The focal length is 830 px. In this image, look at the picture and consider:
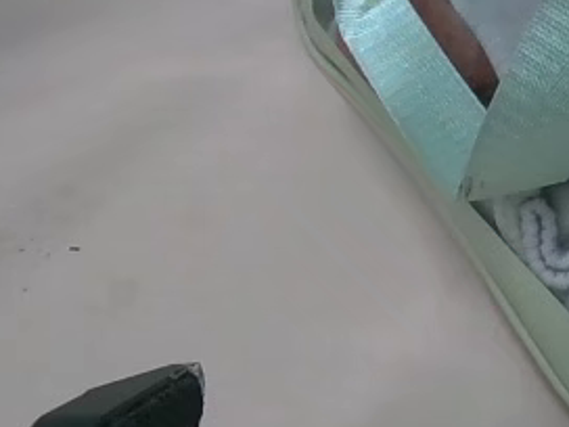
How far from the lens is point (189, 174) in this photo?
0.310 m

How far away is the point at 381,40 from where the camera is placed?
26.1 cm

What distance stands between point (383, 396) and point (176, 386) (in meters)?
0.146

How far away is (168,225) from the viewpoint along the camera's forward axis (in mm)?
290

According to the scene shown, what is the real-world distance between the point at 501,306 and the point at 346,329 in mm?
49

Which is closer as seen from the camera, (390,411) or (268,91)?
(390,411)

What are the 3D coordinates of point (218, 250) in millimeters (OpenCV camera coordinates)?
(-21, 13, 280)

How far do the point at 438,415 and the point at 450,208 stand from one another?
0.066 metres

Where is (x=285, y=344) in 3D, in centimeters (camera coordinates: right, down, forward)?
(0.1, 3.9, 24.8)

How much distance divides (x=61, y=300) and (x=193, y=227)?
49 mm

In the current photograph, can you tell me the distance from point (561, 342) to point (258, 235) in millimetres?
110

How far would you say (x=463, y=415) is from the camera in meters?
0.224

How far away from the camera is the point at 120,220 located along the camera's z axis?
0.962 ft

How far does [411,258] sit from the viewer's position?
0.271m

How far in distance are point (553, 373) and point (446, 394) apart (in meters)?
0.031

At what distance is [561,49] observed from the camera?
0.180 m

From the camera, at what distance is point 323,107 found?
1.093 feet

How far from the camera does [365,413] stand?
0.227 meters

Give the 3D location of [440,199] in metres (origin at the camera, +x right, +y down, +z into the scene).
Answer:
(0.050, -0.004, 0.263)

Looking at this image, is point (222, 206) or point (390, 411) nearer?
point (390, 411)
